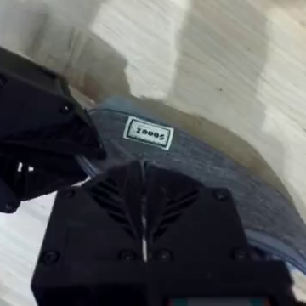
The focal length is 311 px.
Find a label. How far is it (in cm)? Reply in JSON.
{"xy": [147, 132], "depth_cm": 23.9}
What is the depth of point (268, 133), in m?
0.27
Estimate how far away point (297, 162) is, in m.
0.28
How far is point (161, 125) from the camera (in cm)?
24.6
